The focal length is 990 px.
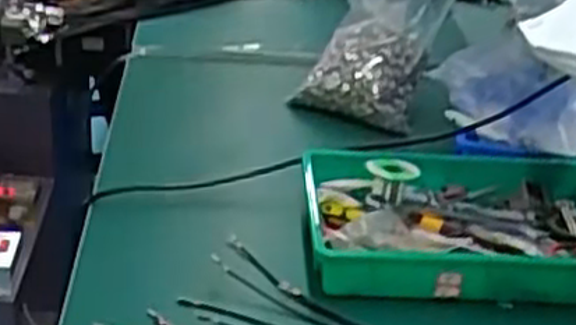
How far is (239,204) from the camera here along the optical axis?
121.0 cm

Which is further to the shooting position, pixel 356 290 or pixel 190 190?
pixel 190 190

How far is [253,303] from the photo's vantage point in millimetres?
1014

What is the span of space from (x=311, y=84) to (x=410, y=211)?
0.322m

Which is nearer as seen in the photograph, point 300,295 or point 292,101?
point 300,295

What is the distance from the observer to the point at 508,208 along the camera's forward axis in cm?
116.9

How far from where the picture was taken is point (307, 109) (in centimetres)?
136.5

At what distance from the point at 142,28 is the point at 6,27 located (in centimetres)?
23.5

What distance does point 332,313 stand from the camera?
1.013 metres

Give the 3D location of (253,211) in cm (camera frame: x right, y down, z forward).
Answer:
(-4.3, 6.0, 120.7)

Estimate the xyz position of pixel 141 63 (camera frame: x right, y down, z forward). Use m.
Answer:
(-0.221, -0.149, 1.489)

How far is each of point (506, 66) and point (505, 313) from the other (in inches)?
15.98

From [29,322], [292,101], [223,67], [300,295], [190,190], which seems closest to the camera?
[300,295]

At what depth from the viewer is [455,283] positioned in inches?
40.53

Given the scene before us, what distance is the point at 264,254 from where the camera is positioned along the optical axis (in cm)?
118.1

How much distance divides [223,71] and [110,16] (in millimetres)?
211

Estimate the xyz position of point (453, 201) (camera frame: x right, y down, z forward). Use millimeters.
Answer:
(193, 46, 1168)

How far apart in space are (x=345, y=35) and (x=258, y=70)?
24.2 centimetres

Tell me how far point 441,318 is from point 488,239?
122 mm

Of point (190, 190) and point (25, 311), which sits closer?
point (190, 190)

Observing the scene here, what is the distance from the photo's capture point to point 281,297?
1016 mm

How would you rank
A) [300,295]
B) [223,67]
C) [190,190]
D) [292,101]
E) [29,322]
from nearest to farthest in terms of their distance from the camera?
[300,295] → [190,190] → [292,101] → [223,67] → [29,322]

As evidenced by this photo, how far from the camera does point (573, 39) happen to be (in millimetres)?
577
